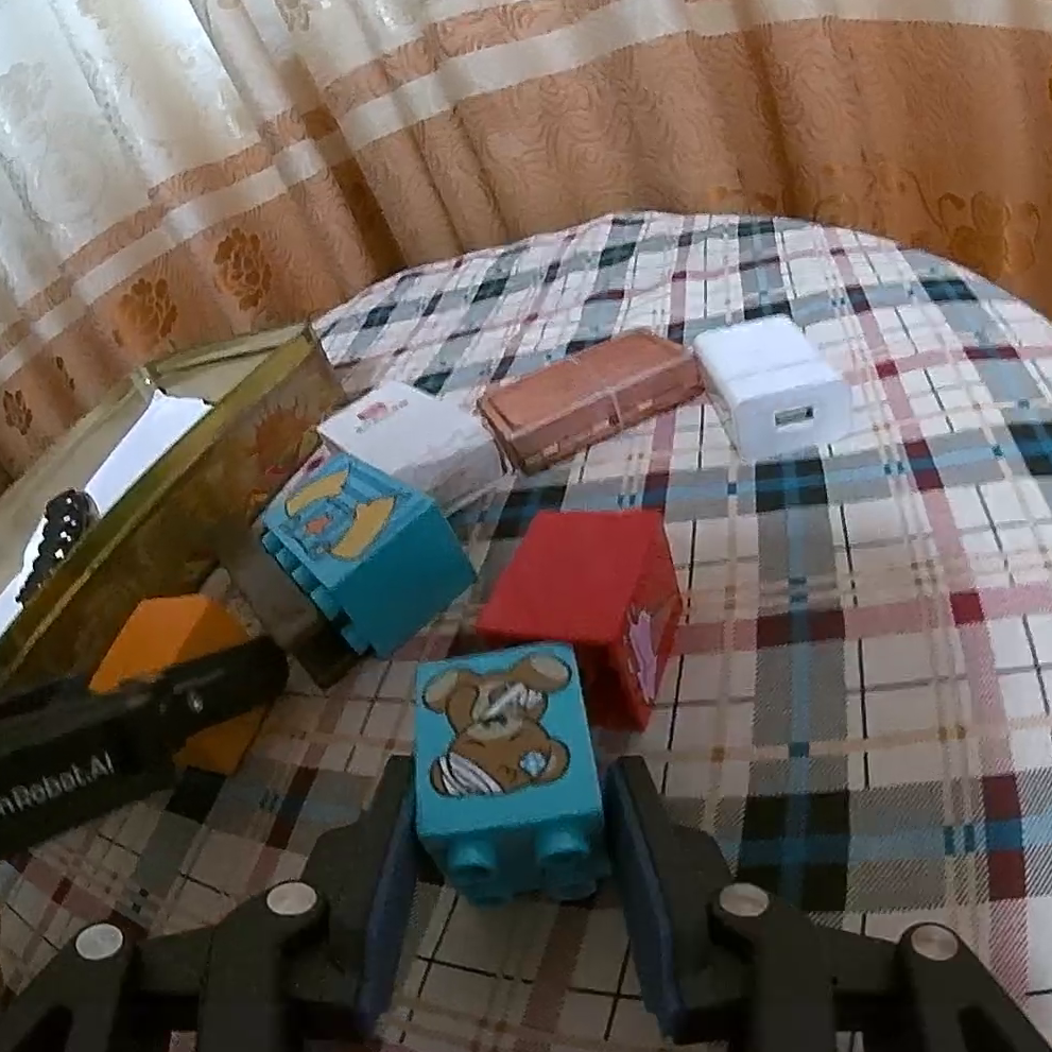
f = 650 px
In this photo, would you say the red block at [588, 581] is down or up from the small white box at [777, 394]? Answer: down
Horizontal position check: is the teal bear block at [364, 542] right or left of the red block at [588, 581] in the image? Answer: left
In the wrist camera image, does the teal bear block at [364, 542] need to be moved right or left to be at the small white box at [777, 394]? Answer: right
Is the teal bear-printed brick at [505, 768] farther from the camera than the small white box at [777, 394]? Answer farther if so, closer if not. Answer: closer
Does moving the teal bear-printed brick at [505, 768] to where the teal bear block at [364, 542] is mean moving it farther from the camera or closer to the camera? Answer: farther
Looking through the camera, how would the teal bear-printed brick at [505, 768] have to move, left/right, up/down and forward/back, to end up at the red block at [588, 581]? Use inches. Use signs: + is left and up and forward. Answer: -0.7, 1.3, 1.1
